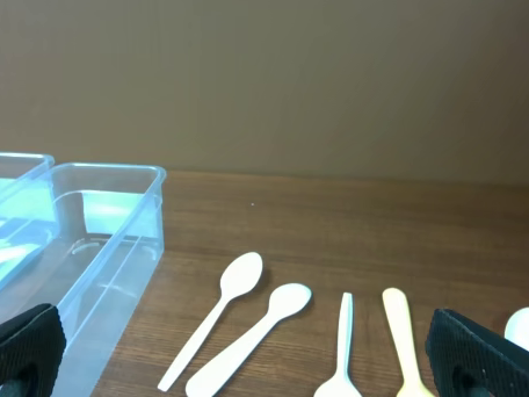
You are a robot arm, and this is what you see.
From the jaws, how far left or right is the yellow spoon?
right: 14.4 centimetres
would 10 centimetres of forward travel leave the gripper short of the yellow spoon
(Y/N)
Y
